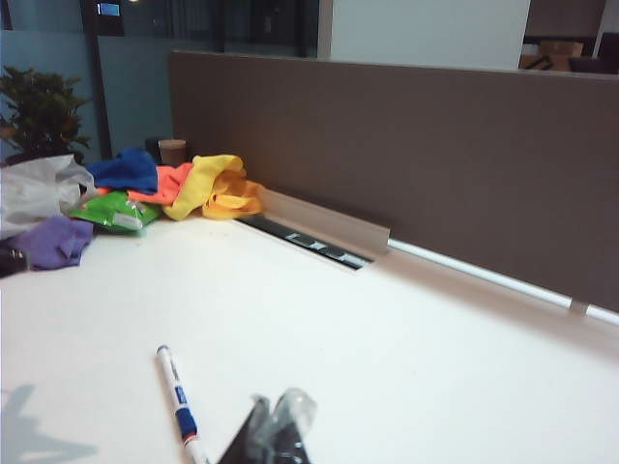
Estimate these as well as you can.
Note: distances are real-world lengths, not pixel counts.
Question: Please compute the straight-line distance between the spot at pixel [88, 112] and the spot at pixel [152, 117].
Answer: 48 cm

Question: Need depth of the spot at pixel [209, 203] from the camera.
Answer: 100 cm

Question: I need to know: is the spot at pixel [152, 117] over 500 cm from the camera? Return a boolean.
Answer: false

